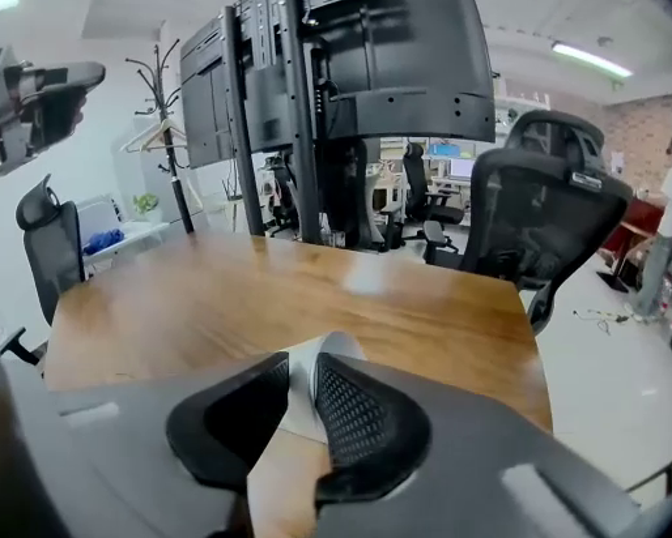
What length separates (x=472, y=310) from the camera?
9.75 inches

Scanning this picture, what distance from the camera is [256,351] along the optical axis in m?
0.200

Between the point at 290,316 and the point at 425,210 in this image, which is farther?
the point at 425,210

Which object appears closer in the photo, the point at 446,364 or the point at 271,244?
the point at 446,364

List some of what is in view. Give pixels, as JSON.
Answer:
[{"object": "dark monitor stand", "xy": [358, 52]}]

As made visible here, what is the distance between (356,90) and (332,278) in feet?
1.501

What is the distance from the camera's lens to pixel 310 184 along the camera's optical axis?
17.06 inches

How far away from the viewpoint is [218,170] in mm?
1483

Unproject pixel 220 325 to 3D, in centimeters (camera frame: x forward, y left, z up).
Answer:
(23.2, 15.4, -7.9)

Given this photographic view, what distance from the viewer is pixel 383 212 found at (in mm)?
1074

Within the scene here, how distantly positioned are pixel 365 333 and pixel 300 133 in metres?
0.417

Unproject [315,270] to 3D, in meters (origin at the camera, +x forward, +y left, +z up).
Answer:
(0.355, 0.037, -0.004)

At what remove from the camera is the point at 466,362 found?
7.15 inches

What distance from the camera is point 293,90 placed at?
0.326 metres

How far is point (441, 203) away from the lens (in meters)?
2.014

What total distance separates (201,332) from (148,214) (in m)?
0.988

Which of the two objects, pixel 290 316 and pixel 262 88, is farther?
pixel 262 88

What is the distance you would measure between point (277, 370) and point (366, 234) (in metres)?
0.947
